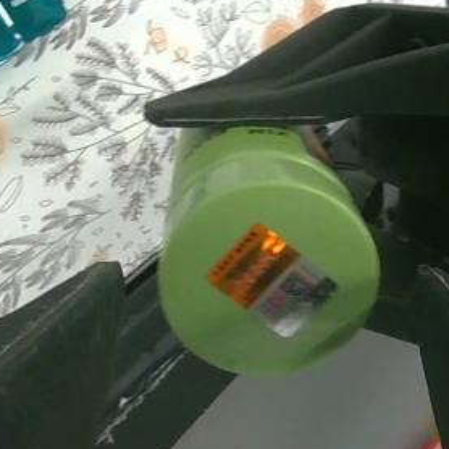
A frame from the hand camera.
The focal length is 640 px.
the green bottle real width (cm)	4.6
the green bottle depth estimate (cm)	14.0
